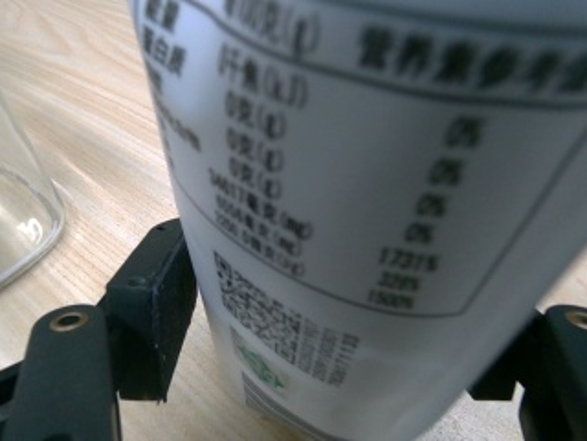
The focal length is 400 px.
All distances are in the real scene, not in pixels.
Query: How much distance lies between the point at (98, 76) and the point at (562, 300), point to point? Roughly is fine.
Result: Just about 25 cm.
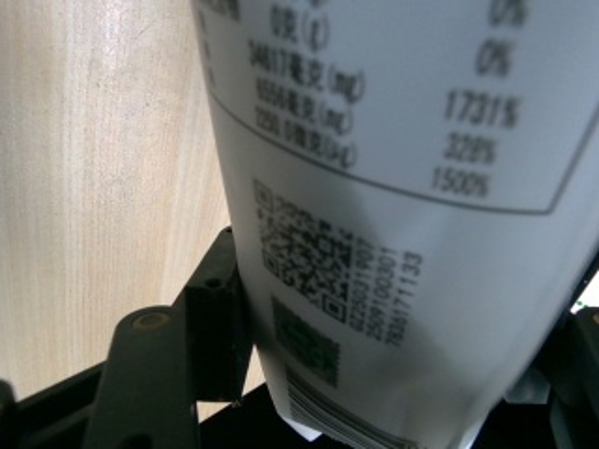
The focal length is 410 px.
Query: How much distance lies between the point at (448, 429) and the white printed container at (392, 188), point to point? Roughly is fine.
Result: Just about 6 cm.
